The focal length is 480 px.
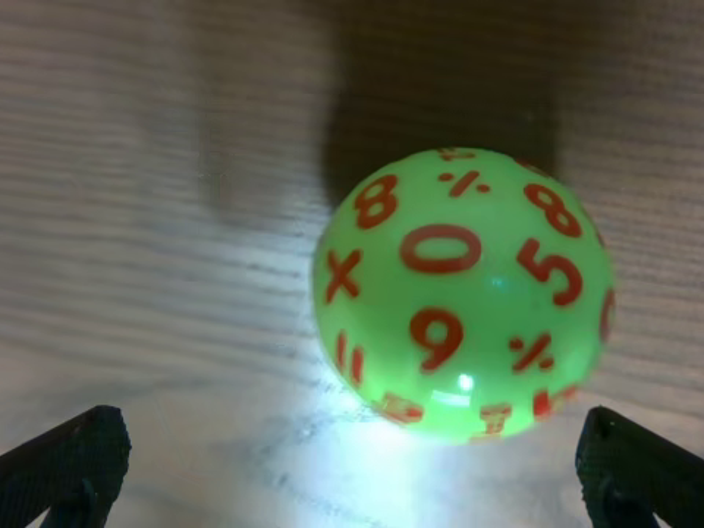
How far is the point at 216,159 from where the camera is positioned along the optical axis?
13.4 centimetres

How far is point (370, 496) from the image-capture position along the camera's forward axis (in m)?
0.186

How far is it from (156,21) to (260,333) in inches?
3.74

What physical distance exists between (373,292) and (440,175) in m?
0.026

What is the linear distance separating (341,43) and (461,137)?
4.0cm

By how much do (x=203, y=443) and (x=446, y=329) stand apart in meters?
0.133

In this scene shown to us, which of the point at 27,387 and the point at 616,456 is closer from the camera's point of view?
the point at 616,456

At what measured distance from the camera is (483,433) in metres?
0.090

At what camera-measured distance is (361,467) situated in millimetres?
180

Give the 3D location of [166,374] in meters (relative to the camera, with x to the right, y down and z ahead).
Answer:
(-0.065, 0.039, 0.165)

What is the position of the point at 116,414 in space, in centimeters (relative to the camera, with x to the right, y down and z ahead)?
(-4.7, 3.0, 9.4)

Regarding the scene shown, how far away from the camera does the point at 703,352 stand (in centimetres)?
15.6

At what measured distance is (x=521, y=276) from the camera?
0.080 meters

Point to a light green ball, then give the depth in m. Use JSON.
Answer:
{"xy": [461, 291], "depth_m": 0.080}

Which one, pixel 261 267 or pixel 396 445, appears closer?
pixel 261 267

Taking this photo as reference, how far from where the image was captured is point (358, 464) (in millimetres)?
179

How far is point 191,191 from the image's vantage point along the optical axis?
0.138 meters

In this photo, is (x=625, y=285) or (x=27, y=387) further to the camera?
(x=27, y=387)
